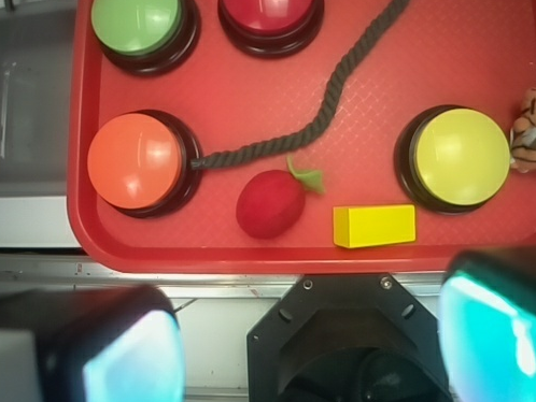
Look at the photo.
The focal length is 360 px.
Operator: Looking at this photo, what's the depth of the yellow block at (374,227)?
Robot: The yellow block at (374,227) sits about 27.4 cm away.
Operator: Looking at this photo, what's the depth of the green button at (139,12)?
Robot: The green button at (139,12) sits about 26.2 cm away.
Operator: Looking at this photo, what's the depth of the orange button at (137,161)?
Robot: The orange button at (137,161) sits about 25.6 cm away.
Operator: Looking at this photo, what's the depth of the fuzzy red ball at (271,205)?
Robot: The fuzzy red ball at (271,205) sits about 25.2 cm away.
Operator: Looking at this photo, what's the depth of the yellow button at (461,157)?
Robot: The yellow button at (461,157) sits about 25.7 cm away.
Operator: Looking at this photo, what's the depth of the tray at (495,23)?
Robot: The tray at (495,23) sits about 30.1 cm away.
